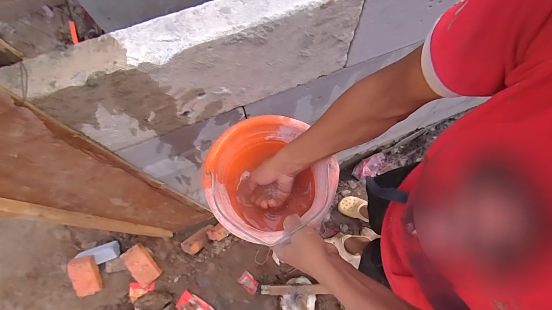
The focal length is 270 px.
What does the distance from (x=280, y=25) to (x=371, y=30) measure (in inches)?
8.33

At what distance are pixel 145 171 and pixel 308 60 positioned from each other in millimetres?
464

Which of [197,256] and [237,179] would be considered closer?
[237,179]

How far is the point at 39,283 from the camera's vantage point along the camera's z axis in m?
1.224

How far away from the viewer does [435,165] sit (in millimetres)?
339

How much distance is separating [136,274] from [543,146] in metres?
1.459

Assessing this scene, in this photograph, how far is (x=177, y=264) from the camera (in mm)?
1339

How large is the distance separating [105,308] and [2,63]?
1.313 m

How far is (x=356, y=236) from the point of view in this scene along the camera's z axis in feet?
3.930

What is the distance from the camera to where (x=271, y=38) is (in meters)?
0.426

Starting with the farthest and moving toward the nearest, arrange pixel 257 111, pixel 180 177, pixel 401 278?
1. pixel 180 177
2. pixel 257 111
3. pixel 401 278

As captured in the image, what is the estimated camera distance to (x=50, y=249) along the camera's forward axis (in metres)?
1.259

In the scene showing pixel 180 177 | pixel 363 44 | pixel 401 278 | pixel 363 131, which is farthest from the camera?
pixel 180 177

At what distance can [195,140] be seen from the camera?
24.44 inches

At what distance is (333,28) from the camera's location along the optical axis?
1.512 feet

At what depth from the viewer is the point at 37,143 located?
1.392ft

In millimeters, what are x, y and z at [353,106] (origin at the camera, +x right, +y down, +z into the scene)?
(118, -74, 407)

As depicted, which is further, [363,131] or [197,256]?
[197,256]

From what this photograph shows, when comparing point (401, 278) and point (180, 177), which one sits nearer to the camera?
point (401, 278)

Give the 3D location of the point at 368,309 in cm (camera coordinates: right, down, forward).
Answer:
(11.6, 19.2, 33.1)

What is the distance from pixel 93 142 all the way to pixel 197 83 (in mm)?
221

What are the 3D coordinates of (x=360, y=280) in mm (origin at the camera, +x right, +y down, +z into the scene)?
(115, 171, 362)

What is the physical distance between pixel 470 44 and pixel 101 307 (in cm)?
165.6
